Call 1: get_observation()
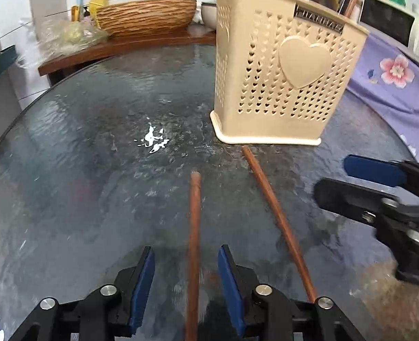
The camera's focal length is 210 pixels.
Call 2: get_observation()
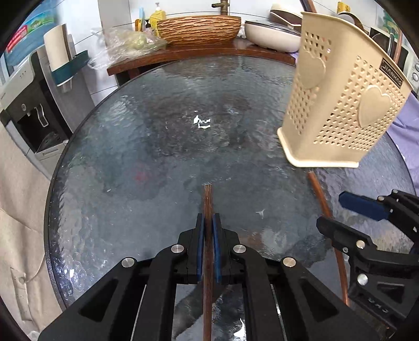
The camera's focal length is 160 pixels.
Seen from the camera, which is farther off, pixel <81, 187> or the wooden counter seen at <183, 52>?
Of pixel <81, 187> and the wooden counter seen at <183, 52>, the one farther from the camera is the wooden counter seen at <183, 52>.

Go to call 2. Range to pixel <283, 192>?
The distance from the camera to pixel <283, 192> is 14.3 cm.

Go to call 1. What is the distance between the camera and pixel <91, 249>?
Pixel <91, 249> sits 12.6 cm from the camera.

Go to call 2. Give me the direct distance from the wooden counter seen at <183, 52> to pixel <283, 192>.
The distance of the wooden counter seen at <183, 52> from pixel <283, 192> is about 59.1 cm.

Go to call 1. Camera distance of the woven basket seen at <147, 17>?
The camera is separated from the woven basket seen at <147, 17> by 52.5 cm.

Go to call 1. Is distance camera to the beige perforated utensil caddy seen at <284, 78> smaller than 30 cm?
Yep.

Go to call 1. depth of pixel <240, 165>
The depth of pixel <240, 165> is 19.6 cm.

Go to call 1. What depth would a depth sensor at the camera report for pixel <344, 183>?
The distance between the lens and pixel <344, 183> is 9.7 cm.

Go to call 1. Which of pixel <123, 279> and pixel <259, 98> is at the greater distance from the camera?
Of pixel <123, 279> and pixel <259, 98>, the more remote from the camera is pixel <259, 98>.

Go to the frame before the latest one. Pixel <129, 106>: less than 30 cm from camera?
Yep.

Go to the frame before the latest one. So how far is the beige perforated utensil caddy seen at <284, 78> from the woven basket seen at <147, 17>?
The beige perforated utensil caddy seen at <284, 78> and the woven basket seen at <147, 17> sit about 60.6 cm from each other.

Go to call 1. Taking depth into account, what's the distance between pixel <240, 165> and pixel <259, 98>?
As the crow flies, pixel <240, 165> to pixel <259, 98> is 6.6 cm.

